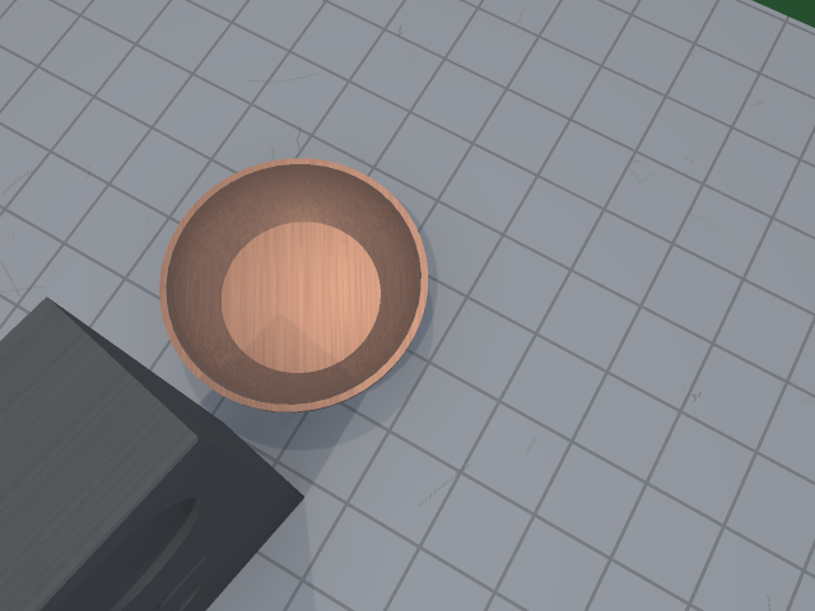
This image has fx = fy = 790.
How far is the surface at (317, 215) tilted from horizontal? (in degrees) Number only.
29
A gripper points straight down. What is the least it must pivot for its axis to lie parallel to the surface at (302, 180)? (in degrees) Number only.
32
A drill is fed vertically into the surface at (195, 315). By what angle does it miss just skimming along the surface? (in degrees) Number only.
49
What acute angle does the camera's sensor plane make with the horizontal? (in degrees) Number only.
18
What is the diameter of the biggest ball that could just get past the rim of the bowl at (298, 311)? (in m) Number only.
0.08
